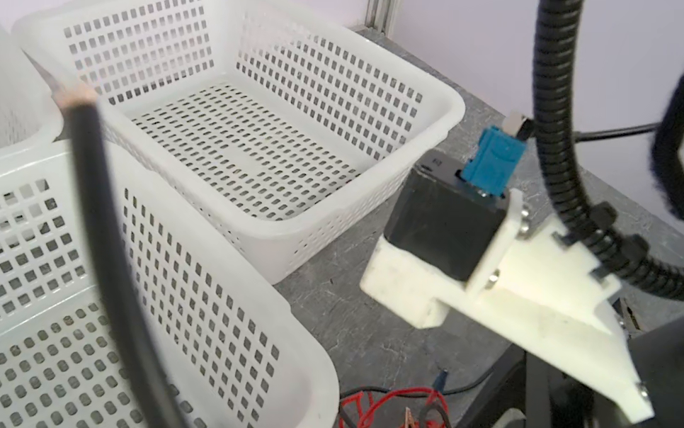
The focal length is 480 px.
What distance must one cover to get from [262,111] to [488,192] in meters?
0.458

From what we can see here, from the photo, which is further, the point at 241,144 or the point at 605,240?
the point at 241,144

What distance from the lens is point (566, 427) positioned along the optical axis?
0.482ft

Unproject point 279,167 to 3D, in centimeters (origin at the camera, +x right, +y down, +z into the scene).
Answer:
(-6.6, -4.3, 50.3)

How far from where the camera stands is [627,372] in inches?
5.48

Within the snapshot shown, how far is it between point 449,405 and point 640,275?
0.782ft

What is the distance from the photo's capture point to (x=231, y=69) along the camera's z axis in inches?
23.88

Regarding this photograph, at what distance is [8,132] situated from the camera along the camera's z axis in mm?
423

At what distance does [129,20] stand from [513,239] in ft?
1.635

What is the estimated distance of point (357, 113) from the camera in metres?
0.519

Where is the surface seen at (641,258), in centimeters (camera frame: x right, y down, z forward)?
(8.4, 1.3, 13.8)

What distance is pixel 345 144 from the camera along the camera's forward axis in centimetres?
53.4

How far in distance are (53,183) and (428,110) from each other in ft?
1.058

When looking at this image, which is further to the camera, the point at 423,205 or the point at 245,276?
the point at 245,276

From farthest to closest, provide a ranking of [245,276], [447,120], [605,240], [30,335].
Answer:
[447,120] > [30,335] > [245,276] > [605,240]

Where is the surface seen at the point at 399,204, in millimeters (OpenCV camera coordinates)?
(17, -2, 149)

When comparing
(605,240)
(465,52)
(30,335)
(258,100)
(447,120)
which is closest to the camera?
(605,240)

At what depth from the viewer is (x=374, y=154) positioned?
518 mm

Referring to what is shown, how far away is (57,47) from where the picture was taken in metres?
0.459

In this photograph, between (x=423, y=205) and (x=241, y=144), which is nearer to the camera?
(x=423, y=205)

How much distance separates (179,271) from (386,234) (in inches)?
7.56

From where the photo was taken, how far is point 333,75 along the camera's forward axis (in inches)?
20.70

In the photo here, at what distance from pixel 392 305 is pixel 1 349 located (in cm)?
30.9
